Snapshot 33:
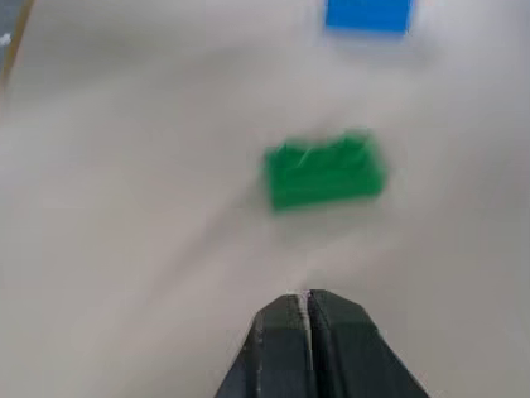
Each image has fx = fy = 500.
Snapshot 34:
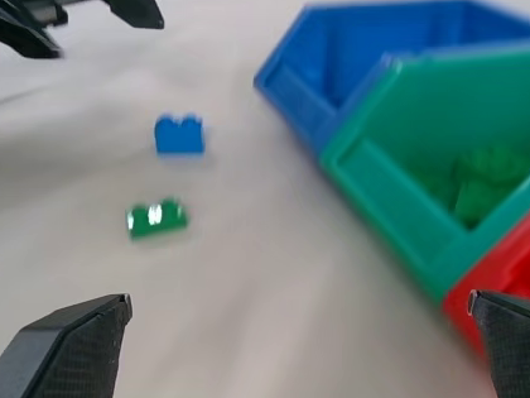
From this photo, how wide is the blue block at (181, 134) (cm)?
3.3
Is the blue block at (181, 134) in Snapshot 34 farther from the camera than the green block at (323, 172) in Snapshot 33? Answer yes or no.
Yes.
